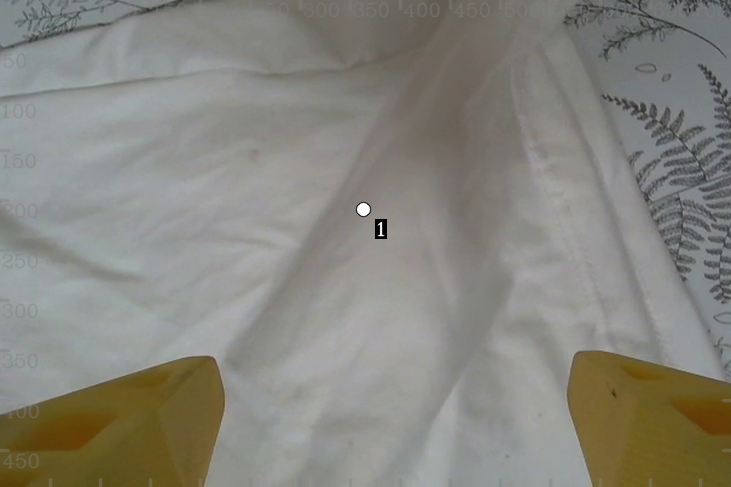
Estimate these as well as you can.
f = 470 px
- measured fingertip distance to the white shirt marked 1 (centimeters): 11
